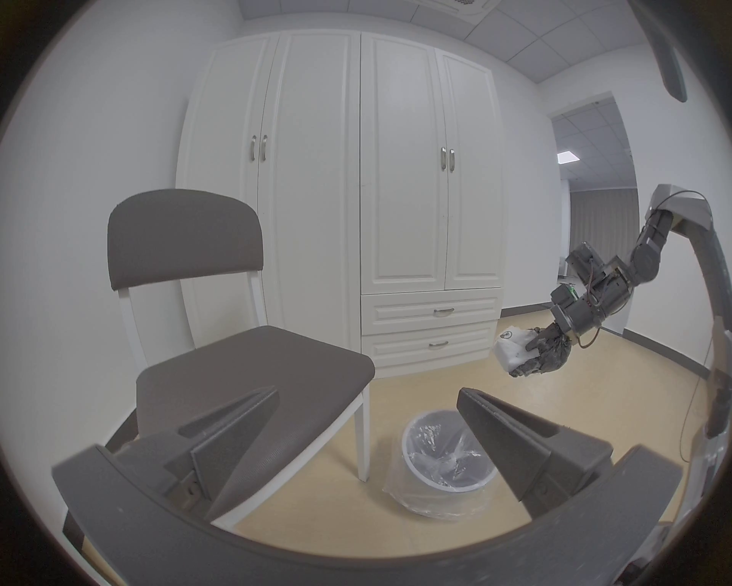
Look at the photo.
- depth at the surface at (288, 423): 21 centimeters
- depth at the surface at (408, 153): 71 centimeters
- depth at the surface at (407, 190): 76 centimeters
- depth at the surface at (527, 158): 135 centimeters
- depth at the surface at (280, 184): 66 centimeters
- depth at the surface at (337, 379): 30 centimeters
